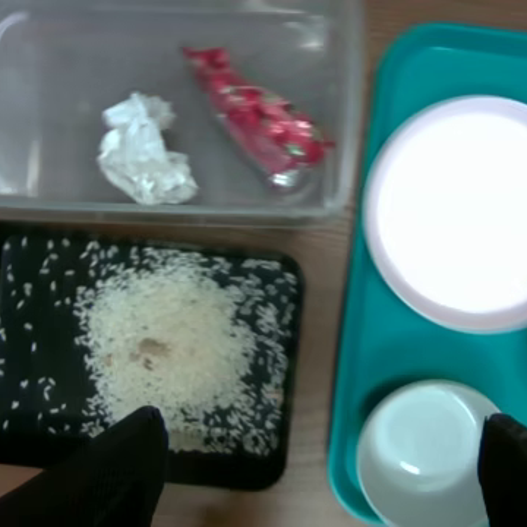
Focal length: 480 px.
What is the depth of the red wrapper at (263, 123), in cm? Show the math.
Physical span ≈ 12.1 cm
Opposite edges: (195, 49), (306, 169)
Span in the image = √((306 − 195)² + (169 − 49)²) = 163 px
Distance from the camera = focal length × physical span / span in the image = 480 × 12.1 / 163 = 35.6 cm
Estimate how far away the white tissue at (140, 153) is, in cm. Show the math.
Physical span ≈ 7.9 cm
Opposite edges: (124, 102), (156, 203)
Span in the image = √((156 − 124)² + (203 − 102)²) = 106 px
Distance from the camera = focal length × physical span / span in the image = 480 × 7.9 / 106 = 35.8 cm
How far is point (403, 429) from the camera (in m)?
0.397
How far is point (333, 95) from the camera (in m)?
0.388
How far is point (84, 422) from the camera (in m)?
0.397
